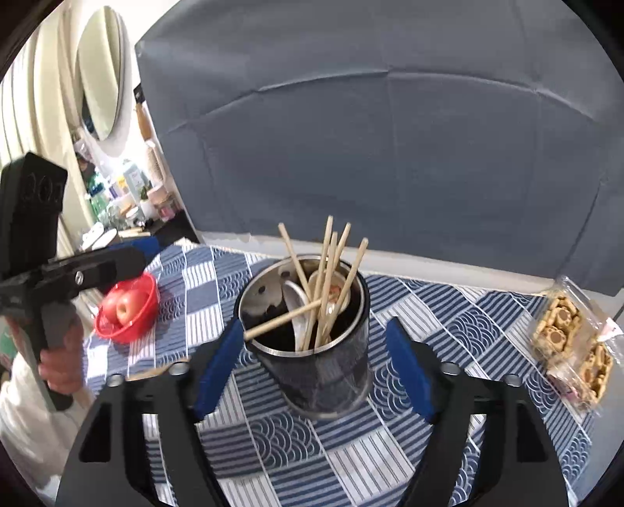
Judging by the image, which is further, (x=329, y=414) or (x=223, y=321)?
(x=223, y=321)

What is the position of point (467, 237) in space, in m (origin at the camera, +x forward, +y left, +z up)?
(0.334, -0.256, 0.036)

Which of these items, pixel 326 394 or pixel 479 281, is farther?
pixel 479 281

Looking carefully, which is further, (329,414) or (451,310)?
(451,310)

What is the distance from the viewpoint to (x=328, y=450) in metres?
0.205

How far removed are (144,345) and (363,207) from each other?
47.2 cm

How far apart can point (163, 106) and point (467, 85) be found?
2.000 ft

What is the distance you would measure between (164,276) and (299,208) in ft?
1.193

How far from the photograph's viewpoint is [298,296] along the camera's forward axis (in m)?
0.216

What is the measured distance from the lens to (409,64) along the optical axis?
210 mm

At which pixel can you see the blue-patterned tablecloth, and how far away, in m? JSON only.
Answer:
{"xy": [487, 331], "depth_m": 0.270}

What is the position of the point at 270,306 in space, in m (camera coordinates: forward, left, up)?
(0.219, 0.038, -0.044)

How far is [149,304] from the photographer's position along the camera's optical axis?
0.365 metres

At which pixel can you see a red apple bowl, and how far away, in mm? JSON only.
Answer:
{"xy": [128, 308], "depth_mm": 338}

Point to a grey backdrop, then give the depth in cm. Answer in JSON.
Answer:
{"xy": [390, 156], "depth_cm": 31.2}

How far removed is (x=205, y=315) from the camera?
394mm

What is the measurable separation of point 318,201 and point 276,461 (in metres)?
0.406

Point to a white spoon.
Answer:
(294, 304)

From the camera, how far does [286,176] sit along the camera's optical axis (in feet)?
1.361

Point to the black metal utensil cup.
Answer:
(312, 343)

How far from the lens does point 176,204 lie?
617 mm

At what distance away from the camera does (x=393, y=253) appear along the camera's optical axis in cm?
42.6
